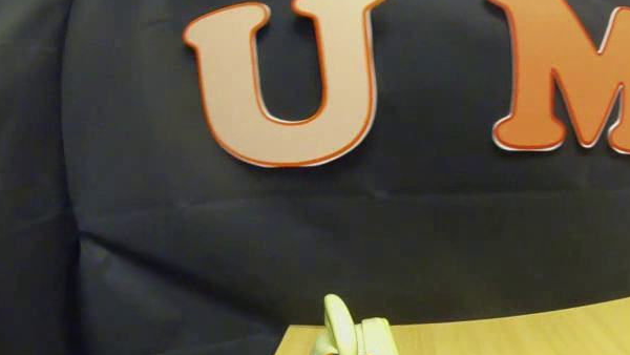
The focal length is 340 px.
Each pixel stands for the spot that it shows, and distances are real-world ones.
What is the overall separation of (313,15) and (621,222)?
381mm

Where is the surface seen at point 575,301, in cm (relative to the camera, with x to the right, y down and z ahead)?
(31.8, 16.2, 29.1)

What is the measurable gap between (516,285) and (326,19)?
0.350 m

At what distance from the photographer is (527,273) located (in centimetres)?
29.1

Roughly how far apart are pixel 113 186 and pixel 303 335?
0.302m

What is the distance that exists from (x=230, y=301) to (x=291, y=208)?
0.169 m

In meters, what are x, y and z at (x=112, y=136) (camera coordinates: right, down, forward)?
(-0.225, -0.060, 0.325)

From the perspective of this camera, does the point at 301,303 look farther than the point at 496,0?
Yes

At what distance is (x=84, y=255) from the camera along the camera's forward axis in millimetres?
350

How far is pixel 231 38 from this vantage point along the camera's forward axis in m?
0.268

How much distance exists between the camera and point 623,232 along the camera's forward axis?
248 mm

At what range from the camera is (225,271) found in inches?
13.93

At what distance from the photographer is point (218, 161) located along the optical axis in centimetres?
31.0

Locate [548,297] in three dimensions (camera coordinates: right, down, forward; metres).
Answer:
(0.271, 0.151, 0.297)

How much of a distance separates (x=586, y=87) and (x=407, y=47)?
0.535 ft

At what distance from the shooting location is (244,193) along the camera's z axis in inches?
12.43

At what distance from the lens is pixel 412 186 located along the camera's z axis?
0.282 meters

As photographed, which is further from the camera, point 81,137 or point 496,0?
point 81,137

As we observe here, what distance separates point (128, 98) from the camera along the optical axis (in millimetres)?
308

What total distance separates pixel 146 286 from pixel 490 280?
402mm
